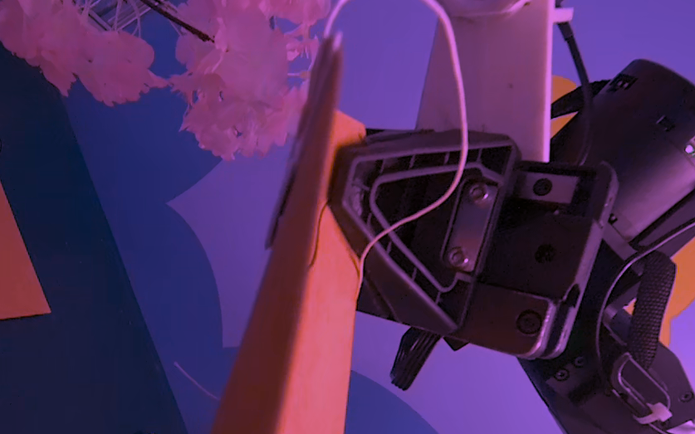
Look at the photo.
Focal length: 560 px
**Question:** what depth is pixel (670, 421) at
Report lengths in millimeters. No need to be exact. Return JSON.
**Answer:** {"value_mm": 325}

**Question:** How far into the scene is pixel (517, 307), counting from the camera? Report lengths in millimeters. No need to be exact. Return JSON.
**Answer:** {"value_mm": 210}

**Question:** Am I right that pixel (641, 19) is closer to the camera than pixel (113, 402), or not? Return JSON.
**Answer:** {"value": false}

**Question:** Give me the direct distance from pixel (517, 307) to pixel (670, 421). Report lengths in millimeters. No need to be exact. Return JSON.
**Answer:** {"value_mm": 168}

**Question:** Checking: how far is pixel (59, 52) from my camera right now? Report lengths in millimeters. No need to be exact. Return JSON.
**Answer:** {"value_mm": 299}

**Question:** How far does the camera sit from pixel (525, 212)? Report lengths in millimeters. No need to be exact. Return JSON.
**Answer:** {"value_mm": 218}

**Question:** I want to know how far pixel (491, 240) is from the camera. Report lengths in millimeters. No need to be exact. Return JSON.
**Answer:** {"value_mm": 211}

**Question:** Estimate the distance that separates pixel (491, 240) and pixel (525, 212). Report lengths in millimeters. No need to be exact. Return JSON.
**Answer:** {"value_mm": 16}

